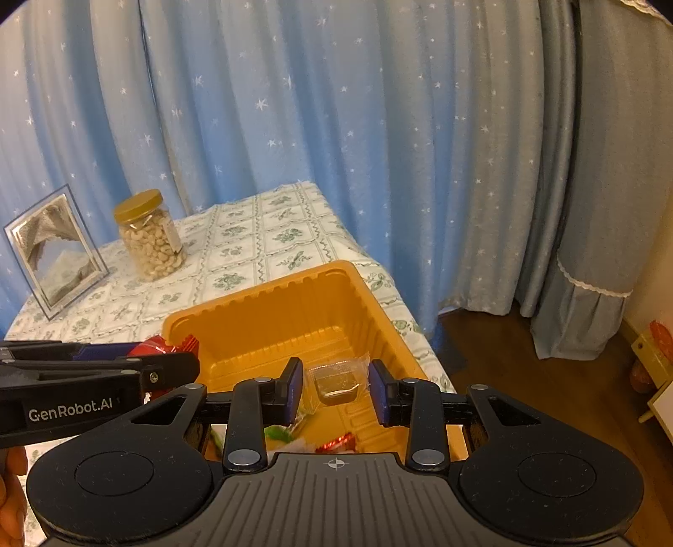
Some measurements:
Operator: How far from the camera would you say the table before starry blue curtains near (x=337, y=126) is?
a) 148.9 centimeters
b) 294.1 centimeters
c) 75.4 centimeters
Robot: c)
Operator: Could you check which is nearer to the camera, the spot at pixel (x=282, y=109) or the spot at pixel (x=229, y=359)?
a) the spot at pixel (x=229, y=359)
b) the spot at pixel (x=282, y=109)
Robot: a)
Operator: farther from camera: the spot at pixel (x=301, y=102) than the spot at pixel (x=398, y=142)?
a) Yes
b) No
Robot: b)
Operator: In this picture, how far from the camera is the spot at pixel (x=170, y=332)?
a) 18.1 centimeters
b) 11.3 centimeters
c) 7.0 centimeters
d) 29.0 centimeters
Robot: d)
